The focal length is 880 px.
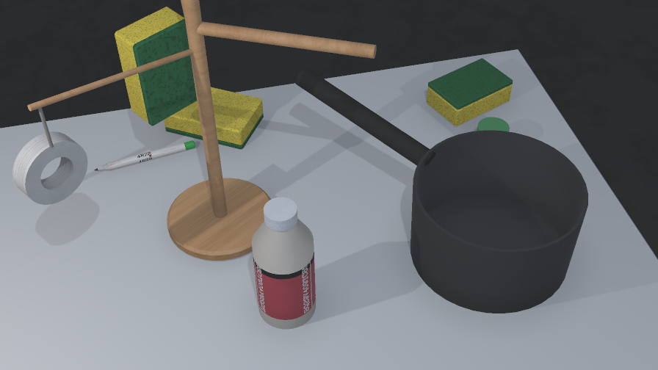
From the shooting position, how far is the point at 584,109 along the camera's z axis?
207.6 cm

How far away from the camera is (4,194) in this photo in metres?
0.993

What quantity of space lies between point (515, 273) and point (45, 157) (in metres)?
0.435

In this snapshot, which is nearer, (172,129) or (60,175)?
(60,175)

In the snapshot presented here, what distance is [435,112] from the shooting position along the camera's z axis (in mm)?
1089

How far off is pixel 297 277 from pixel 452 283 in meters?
0.159

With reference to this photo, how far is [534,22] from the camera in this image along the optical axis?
7.677 ft

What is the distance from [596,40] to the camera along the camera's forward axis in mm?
2279

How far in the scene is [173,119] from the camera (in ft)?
3.438

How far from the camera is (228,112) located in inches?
41.23

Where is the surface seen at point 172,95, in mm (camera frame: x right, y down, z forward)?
(-164, -93, 917)

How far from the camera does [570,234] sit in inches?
32.07

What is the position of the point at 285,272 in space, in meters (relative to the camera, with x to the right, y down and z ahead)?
(-0.040, 0.080, 0.795)

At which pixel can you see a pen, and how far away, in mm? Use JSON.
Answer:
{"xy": [147, 156], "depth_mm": 1025}

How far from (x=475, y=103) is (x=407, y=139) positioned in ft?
0.632

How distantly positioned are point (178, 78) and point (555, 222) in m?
0.427

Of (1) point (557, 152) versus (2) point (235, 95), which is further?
(2) point (235, 95)

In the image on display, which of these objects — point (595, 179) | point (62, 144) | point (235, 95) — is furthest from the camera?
point (235, 95)

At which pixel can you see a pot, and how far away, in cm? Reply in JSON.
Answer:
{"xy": [482, 209], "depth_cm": 96.3}

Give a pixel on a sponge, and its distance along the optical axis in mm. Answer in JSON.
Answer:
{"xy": [228, 116], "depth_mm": 1042}
